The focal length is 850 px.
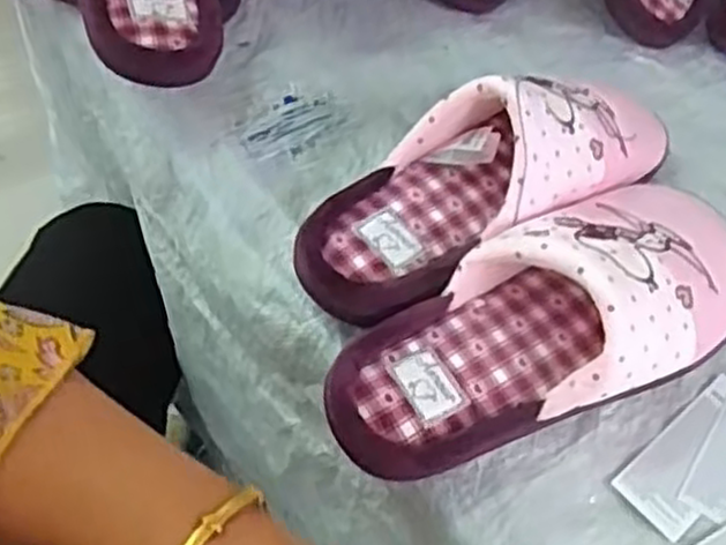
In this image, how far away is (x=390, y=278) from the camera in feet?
1.401

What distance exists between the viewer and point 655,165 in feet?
1.615

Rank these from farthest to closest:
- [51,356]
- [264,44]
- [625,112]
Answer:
1. [264,44]
2. [625,112]
3. [51,356]

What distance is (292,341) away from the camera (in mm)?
453

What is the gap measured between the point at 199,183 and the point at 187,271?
0.203 feet

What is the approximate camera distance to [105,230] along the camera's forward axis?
0.640 metres

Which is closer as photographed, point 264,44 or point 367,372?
point 367,372

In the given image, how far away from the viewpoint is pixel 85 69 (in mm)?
578

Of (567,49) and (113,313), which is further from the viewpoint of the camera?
(113,313)

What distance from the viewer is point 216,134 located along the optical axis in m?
0.502

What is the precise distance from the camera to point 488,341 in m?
0.411

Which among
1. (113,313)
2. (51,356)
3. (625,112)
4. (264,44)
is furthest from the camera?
(113,313)

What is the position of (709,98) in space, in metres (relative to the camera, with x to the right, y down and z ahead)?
(0.234, -0.117, 0.564)

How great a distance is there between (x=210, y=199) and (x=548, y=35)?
268 millimetres

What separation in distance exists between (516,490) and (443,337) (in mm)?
80

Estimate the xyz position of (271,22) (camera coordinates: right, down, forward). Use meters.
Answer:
(-0.061, -0.168, 0.574)

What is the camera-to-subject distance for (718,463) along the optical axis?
0.408 metres

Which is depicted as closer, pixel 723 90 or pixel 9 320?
pixel 9 320

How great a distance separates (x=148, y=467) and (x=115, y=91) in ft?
1.063

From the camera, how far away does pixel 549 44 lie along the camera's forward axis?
0.580 meters

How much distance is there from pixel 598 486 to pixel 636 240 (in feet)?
0.402

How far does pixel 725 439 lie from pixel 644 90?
0.257 metres

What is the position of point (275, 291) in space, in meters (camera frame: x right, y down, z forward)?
(-0.047, 0.010, 0.461)
